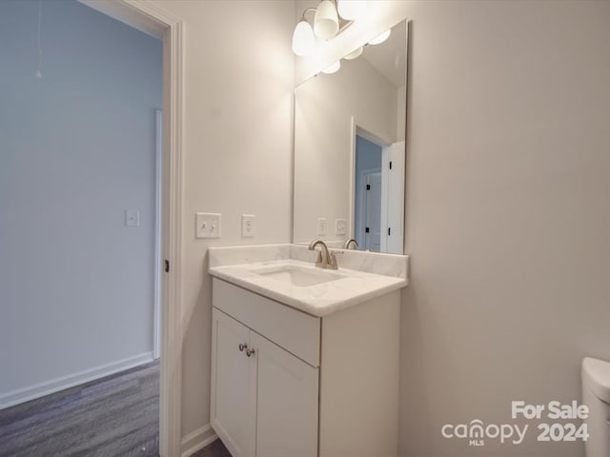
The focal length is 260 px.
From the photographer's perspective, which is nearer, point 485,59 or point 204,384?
point 485,59

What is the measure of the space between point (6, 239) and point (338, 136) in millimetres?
1949

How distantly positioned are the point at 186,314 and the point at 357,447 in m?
0.85

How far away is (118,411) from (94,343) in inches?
22.3

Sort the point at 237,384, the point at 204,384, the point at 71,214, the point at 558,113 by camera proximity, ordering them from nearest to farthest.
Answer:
the point at 558,113 → the point at 237,384 → the point at 204,384 → the point at 71,214

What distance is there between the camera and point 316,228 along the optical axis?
1.47 metres

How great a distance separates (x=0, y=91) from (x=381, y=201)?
2.14 metres

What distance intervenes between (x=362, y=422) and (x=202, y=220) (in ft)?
3.34

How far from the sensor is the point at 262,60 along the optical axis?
141 centimetres

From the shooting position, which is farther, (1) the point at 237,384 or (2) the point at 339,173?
(2) the point at 339,173

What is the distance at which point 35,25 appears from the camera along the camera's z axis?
5.02ft

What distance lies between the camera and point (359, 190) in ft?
4.19

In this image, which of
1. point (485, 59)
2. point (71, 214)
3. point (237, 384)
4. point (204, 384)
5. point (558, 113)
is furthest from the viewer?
point (71, 214)

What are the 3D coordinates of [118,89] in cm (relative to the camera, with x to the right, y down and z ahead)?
(-132, -99, 182)

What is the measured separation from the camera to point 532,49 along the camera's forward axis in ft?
2.53

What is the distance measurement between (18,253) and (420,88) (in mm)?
2272

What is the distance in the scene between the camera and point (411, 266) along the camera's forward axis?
1045mm

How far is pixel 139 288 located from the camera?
6.43ft

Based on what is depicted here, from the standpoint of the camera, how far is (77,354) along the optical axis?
1676mm

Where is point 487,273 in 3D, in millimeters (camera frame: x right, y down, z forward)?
(611, 151, 857)

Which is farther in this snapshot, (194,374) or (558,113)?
(194,374)

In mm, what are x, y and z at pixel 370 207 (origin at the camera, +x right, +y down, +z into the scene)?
(311, -102, 1221)

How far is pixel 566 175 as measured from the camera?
2.34ft
